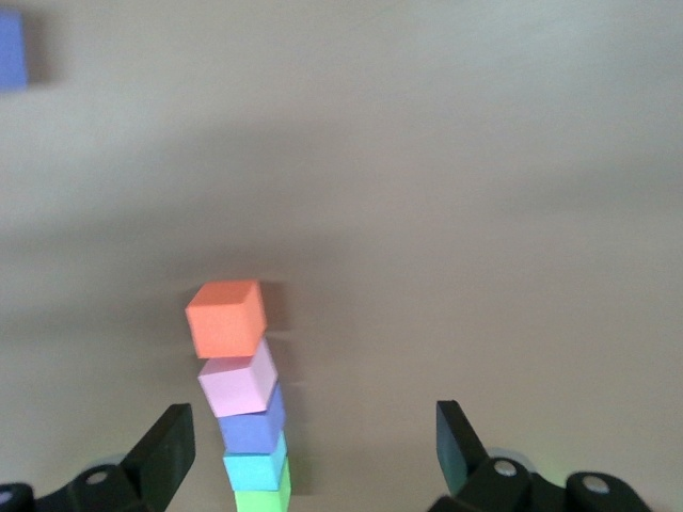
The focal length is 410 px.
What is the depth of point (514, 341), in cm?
48.4
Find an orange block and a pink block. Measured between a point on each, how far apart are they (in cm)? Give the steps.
Orange block: pixel (226, 317), depth ≈ 42.8 cm
Pink block: pixel (238, 384), depth ≈ 45.0 cm
Gap in the image plane ≈ 7.7 cm
Depth gap = 45.0 − 42.8 = 2.2 cm
Straight-line distance = √(gap in the image plane² + depth gap²) = √(7.7² + 2.2²) = 8.0 cm
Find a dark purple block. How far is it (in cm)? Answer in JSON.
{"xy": [252, 432], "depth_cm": 47.9}
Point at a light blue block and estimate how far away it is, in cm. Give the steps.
Pixel: (252, 472)
Edge pixels: (230, 477), (284, 459)
Size in pixels = √((284 − 230)² + (477 − 459)²) = 57 px
Actual size ≈ 7.0 cm
Distance from the camera = focal length × actual size ÷ size in pixels = 410 × 7.0 ÷ 57 = 50.4 cm
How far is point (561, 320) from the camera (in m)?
0.469
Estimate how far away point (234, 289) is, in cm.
45.7
